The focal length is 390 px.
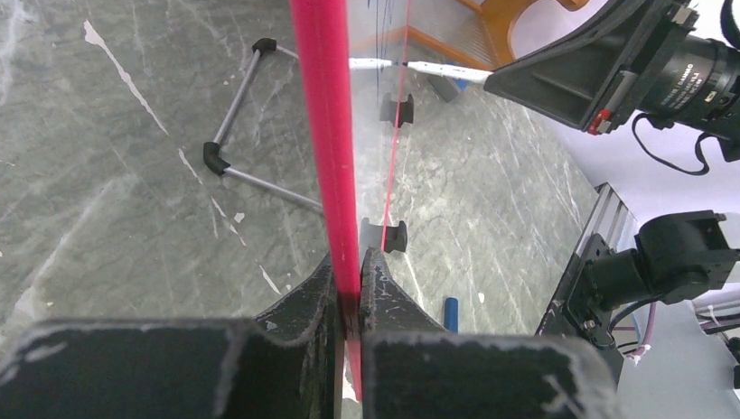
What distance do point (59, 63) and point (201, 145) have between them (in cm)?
9.8

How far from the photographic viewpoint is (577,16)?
25.25 inches

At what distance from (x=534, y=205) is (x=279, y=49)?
378 millimetres

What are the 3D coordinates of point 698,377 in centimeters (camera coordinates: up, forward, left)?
(-25.8, 58.8, -50.5)

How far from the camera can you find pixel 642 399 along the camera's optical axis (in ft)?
1.545

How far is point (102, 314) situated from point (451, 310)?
10.19 inches

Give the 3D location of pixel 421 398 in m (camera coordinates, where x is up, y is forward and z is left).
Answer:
(-0.015, 0.032, -0.004)

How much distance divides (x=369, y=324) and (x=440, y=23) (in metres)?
0.614

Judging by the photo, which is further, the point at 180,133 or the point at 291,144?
the point at 291,144

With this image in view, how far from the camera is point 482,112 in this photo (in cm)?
55.9

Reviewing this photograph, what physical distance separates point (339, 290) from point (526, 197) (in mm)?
478

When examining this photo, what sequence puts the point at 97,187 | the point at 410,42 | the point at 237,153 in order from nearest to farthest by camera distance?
1. the point at 97,187
2. the point at 237,153
3. the point at 410,42

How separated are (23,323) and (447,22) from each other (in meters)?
0.629

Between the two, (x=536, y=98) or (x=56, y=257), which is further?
(x=536, y=98)

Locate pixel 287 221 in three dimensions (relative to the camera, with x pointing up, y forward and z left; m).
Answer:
(-0.009, 0.298, 0.063)

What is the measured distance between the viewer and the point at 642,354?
508mm

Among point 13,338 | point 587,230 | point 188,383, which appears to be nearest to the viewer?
point 188,383

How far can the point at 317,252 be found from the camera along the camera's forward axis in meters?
0.302

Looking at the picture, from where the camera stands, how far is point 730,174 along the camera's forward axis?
0.609 metres

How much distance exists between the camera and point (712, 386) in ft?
1.989

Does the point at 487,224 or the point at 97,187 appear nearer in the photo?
the point at 97,187

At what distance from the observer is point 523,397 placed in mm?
32

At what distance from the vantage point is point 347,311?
0.105 metres
